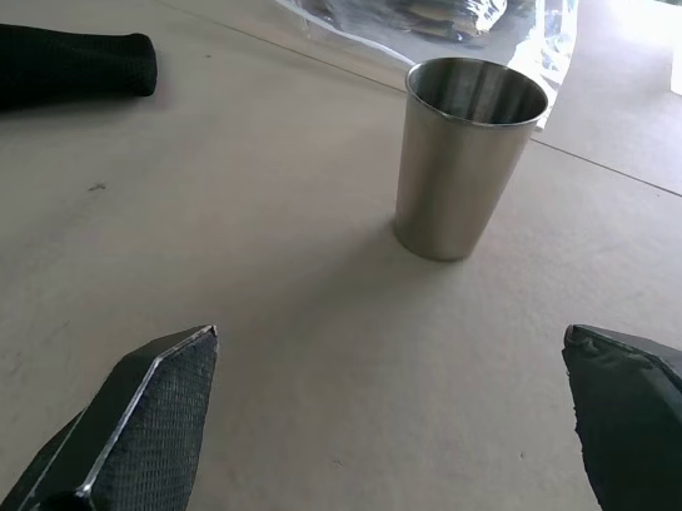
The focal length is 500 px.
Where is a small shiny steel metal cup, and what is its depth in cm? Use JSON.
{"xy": [464, 159], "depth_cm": 19.8}
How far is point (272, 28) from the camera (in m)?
0.396
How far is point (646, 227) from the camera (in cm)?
27.0
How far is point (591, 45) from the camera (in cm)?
41.7
